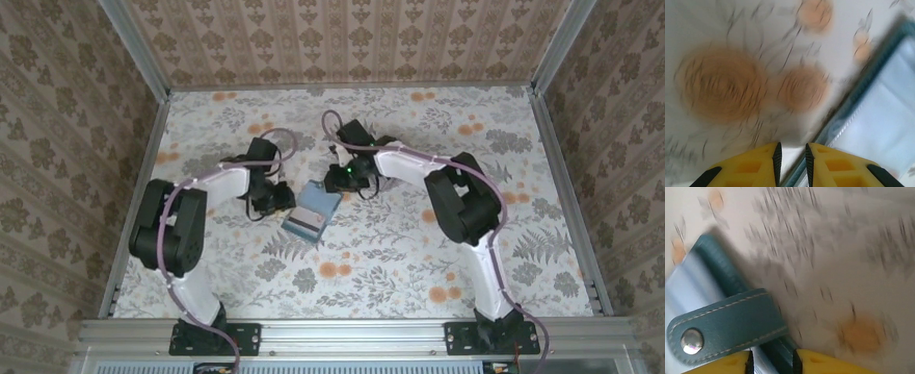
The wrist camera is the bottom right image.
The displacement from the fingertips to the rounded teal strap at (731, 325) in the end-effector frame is 1.9 cm to the left, 1.1 cm up and 1.0 cm forward.
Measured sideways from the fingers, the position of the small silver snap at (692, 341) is 3.8 cm to the left.
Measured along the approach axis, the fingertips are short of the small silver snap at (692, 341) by 0.9 cm.
